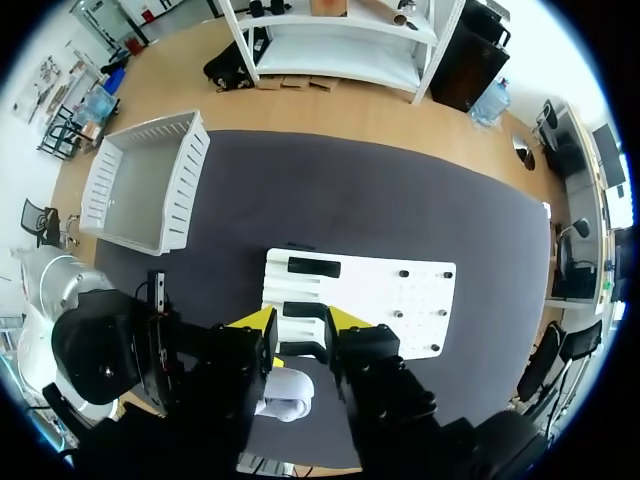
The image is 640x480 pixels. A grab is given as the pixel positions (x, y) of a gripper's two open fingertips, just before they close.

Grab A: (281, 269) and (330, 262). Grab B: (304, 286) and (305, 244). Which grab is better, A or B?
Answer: B

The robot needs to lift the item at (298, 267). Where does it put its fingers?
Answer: [[312, 282], [315, 251]]

